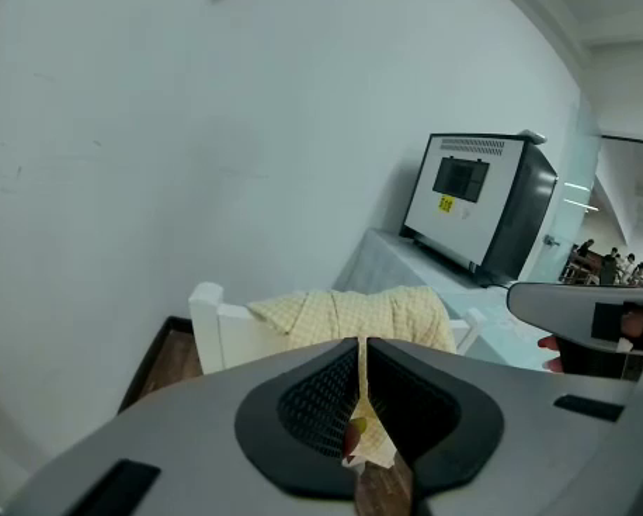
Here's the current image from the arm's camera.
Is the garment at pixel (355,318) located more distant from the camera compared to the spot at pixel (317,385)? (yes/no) yes
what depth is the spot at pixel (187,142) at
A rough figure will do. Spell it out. seventy-two centimetres
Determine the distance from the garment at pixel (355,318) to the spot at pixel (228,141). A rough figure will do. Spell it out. eighty-four centimetres
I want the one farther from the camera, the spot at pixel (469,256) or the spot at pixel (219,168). the spot at pixel (219,168)
